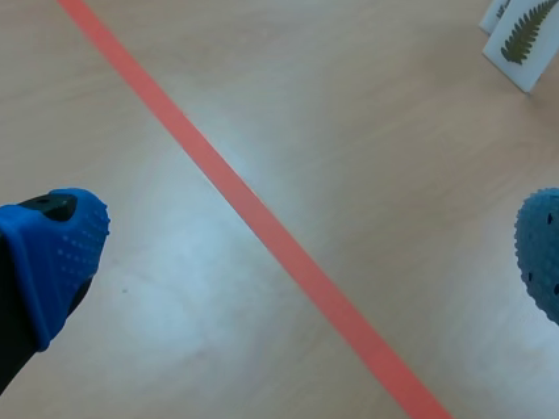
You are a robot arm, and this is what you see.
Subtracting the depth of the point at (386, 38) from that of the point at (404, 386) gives -7 inches.
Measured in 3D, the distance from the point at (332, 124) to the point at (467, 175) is 4 inches.
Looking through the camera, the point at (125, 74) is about 16 inches away.
